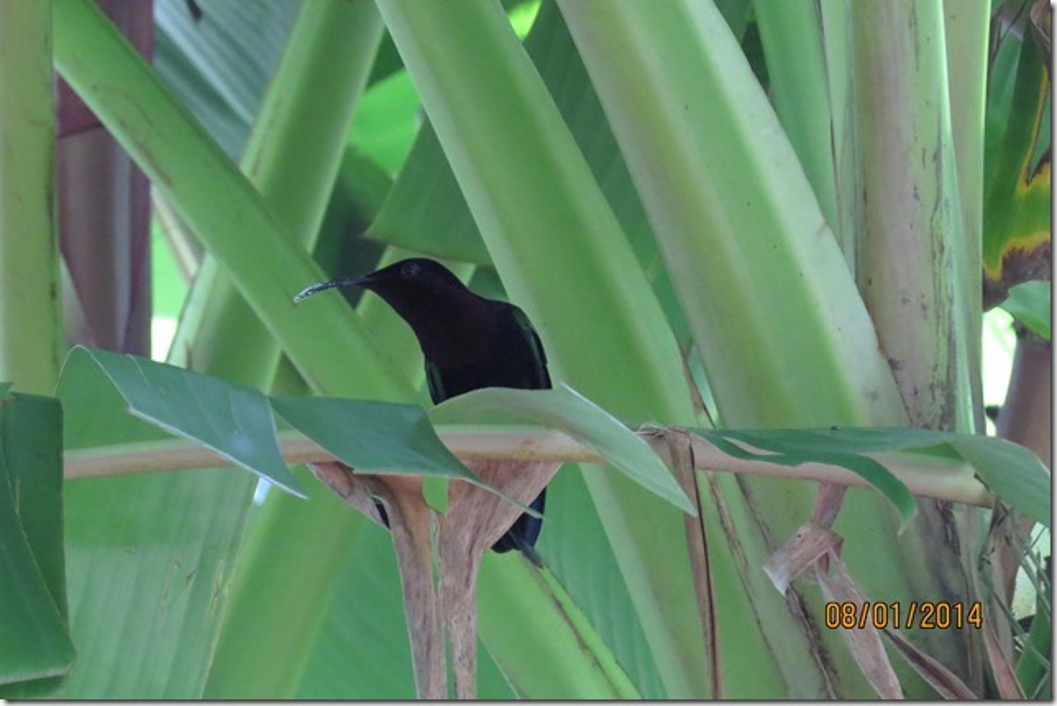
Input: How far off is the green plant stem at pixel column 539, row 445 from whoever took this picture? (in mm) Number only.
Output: 660
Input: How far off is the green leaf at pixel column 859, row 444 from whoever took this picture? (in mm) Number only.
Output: 643
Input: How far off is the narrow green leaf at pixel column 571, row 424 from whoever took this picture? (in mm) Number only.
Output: 615
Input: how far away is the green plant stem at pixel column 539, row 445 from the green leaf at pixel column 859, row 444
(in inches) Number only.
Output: 3.9
